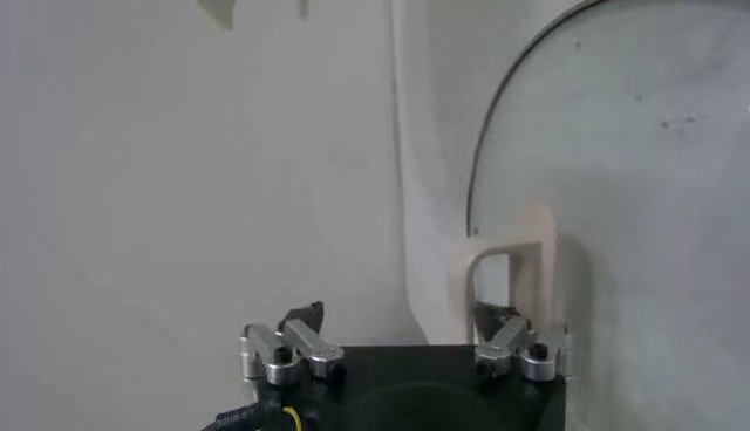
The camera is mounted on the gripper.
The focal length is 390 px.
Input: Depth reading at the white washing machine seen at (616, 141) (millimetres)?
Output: 169 millimetres from the camera.
